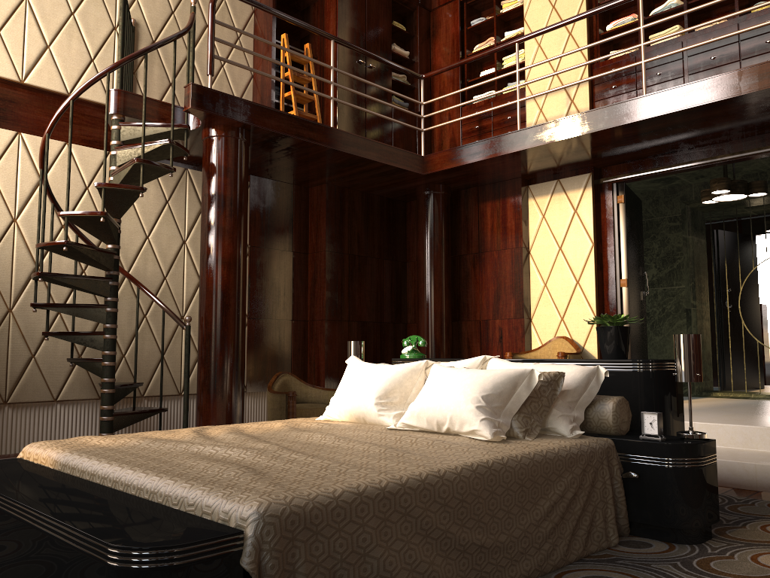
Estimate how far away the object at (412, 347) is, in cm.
381.3
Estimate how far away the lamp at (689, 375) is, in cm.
253.3
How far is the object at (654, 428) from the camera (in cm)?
250.0
